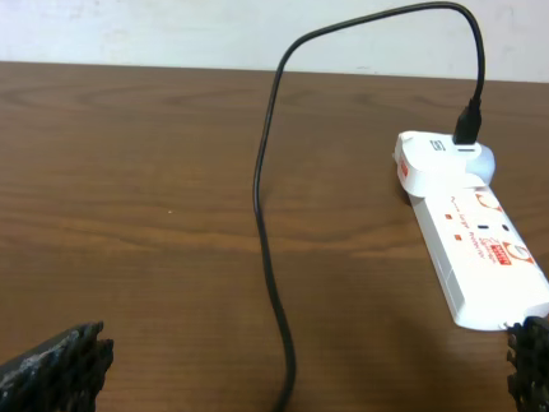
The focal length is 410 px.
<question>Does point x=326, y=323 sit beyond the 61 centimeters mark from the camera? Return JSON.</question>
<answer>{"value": false}</answer>
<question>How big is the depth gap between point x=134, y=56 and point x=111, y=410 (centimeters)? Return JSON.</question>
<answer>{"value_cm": 35.9}</answer>
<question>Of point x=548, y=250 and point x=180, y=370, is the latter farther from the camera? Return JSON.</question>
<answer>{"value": false}</answer>
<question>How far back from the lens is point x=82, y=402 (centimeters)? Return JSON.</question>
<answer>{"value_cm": 8.3}</answer>
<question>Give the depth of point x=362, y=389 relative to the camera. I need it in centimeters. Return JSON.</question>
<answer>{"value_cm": 22.3}</answer>
